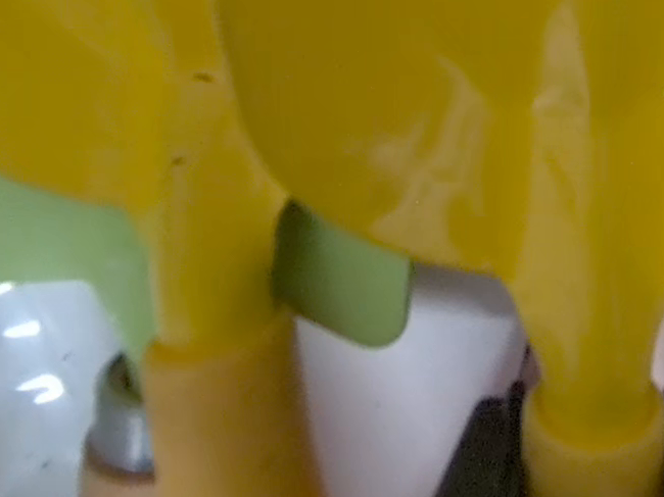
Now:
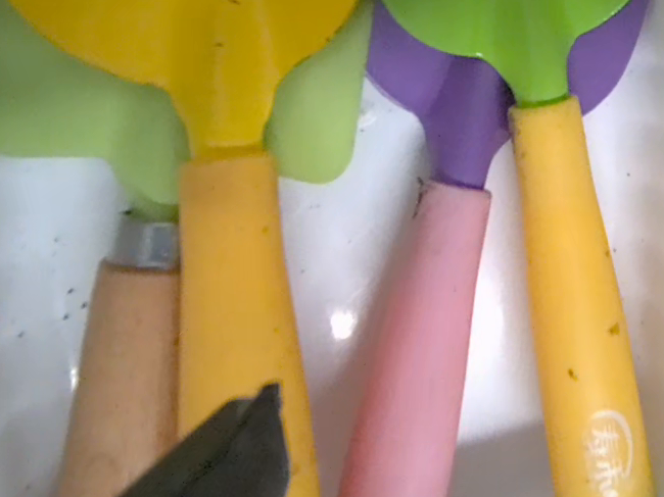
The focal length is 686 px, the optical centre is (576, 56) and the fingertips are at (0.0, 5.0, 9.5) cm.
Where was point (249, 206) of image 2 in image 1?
[231, 436]
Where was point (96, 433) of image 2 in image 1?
out of view
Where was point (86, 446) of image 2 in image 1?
out of view
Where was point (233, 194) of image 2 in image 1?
[205, 421]
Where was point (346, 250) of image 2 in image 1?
[428, 391]
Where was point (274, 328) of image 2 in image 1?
out of view
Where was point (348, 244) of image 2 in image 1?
[432, 385]
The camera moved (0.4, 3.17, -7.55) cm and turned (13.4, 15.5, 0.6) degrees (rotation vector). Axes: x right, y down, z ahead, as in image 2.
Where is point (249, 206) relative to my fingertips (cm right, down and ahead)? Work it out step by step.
Same point in image 1: (231, 436)
Lens distortion: small
Without the rotation = (231, 436) rotated by (-13.4, -15.5, -0.6) degrees = (-159, 825)
Disparity in y = 825 - 206 = 619 px
Pixels from centre = 825 - 56 = 769 px
Depth = (focal length * move down - pixels from centre * move ahead) / disparity = (686 * 3.17 - 769 * (-7.55)) / 619 = (2174.62 - (-5805.95)) / 619 = 7980.57 / 619 = 12.9 cm
Right of the camera = (x - centre x) * depth / focal length = (249 - 576) * 12.9 / 686 = -6.1 cm
Down from the camera = (y - centre y) * depth / focal length = (206 - 56) * 12.9 / 686 = 2.8 cm
Offset = (right, down, depth) - fingertips = (-6.1, 2.8, 12.9) - (0.0, 5.0, 9.5) = (-6.1, -2.2, 3.4) cm
Would closing now pinch that exact spot? no
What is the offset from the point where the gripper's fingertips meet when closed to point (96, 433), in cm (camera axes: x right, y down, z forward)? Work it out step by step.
Same point in image 1: out of view, so can't triangulate
Depth ≈ 13.0 cm
Right of the camera ≈ -9.1 cm
Down from the camera ≈ 6.7 cm
Offset = (right, down, depth) - fingertips = (-9.1, 6.7, 13.0) - (0.0, 5.0, 9.5) = (-9.1, 1.7, 3.5) cm
Would closing now pinch that exact spot? no
